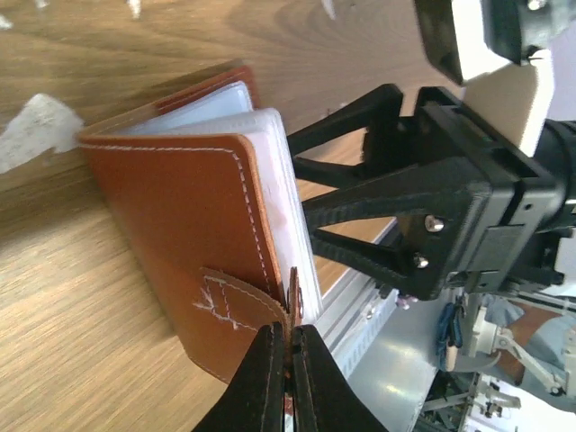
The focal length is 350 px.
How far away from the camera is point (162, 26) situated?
134 millimetres

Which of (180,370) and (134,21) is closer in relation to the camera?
(134,21)

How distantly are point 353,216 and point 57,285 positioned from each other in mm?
111

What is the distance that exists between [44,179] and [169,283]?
5.4 cm

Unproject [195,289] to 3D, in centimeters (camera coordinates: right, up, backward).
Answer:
(-3.2, -2.4, -12.3)

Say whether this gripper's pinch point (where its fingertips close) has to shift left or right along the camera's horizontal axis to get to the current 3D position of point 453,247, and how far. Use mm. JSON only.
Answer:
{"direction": "right", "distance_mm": 65}

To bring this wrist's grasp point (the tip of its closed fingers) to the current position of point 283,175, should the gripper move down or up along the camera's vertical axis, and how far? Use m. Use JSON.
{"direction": "up", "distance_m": 0.047}

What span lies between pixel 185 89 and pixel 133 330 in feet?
0.342

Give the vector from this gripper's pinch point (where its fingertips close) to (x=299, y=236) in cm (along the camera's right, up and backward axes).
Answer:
(0.3, 2.9, -0.8)

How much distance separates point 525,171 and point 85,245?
0.542 feet

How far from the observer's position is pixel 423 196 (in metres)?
0.130

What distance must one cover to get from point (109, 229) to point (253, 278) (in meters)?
0.068

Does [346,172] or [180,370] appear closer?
[180,370]

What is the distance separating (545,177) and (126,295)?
16.8 cm

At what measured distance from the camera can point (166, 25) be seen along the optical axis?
13.5 cm

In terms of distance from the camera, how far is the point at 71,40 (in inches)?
4.36

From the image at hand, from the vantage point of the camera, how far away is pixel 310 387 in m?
0.061

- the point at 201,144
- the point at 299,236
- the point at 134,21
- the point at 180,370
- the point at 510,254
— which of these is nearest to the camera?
the point at 201,144

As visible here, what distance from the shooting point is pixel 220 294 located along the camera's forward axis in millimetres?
113

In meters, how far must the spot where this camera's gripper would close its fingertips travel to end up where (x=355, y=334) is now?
0.282

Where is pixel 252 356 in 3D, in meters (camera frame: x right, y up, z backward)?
(-0.007, -0.028, -0.073)

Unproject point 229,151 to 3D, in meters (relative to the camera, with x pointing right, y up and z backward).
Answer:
(-0.012, 0.015, -0.078)

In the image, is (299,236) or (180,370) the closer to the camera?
(299,236)

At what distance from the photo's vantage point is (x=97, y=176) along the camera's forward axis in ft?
0.401

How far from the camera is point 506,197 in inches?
4.94

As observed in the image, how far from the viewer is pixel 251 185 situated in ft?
0.261

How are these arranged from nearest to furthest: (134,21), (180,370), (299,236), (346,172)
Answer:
(299,236), (134,21), (180,370), (346,172)
